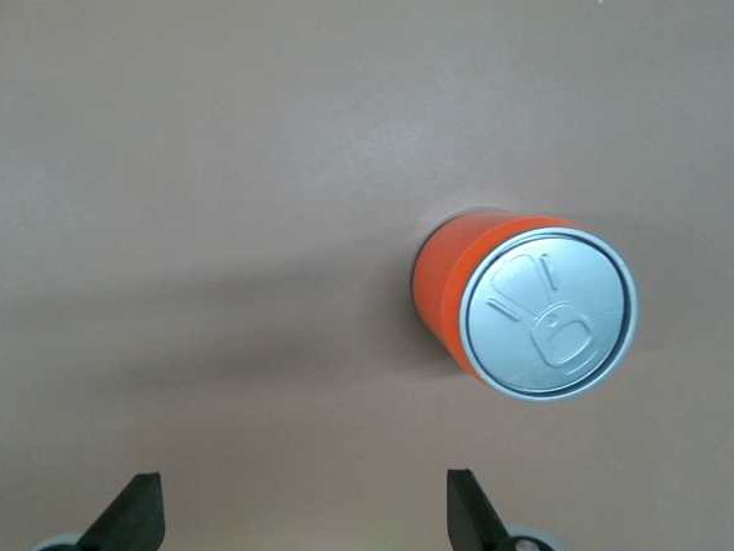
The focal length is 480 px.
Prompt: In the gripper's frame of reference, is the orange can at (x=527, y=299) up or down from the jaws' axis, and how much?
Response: 3.0cm up

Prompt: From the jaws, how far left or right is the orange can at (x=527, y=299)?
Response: 18.4cm right

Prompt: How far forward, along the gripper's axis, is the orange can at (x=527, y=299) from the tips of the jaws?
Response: 27.4cm

